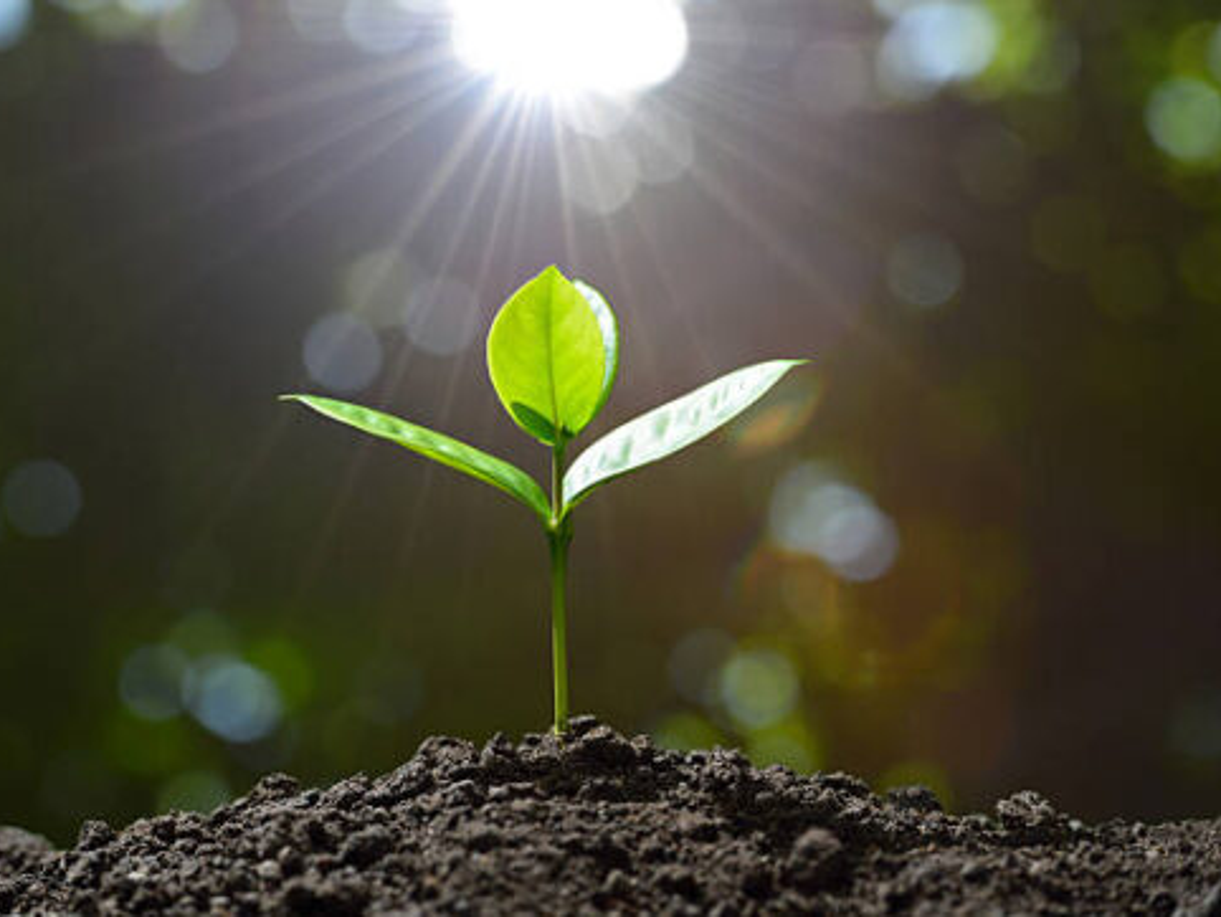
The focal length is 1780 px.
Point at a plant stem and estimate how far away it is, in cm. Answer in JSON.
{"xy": [558, 588], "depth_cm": 36.1}
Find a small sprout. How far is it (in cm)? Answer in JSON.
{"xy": [558, 406], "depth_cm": 37.0}
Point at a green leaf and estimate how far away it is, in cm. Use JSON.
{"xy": [434, 449], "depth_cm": 34.8}
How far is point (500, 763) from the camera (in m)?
0.358
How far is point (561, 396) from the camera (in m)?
0.368
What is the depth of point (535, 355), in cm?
36.3
